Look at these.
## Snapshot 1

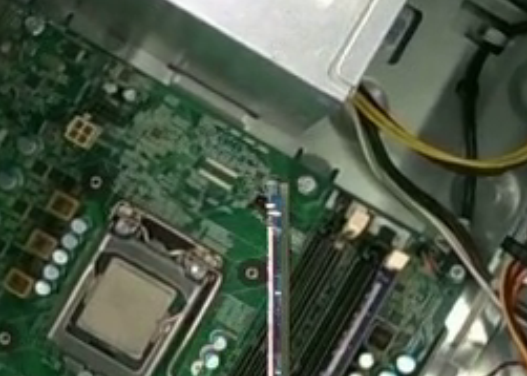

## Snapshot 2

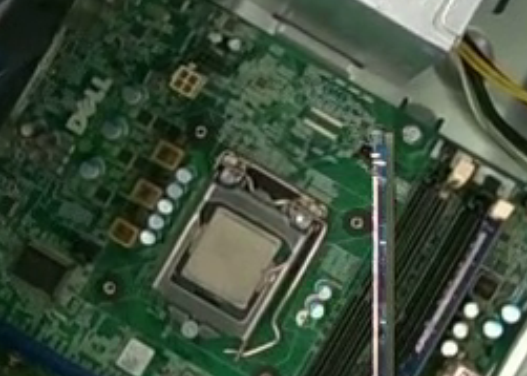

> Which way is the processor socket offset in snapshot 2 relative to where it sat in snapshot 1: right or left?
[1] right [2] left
1
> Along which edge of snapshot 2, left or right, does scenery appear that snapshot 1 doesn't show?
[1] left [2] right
1
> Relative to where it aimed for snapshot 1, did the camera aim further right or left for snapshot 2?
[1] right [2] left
2
